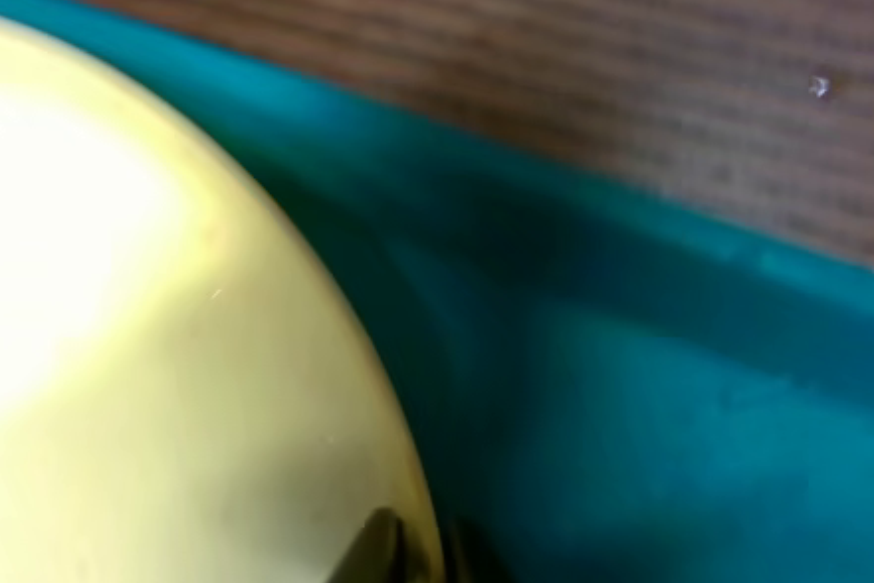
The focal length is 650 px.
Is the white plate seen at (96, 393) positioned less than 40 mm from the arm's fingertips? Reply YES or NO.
NO
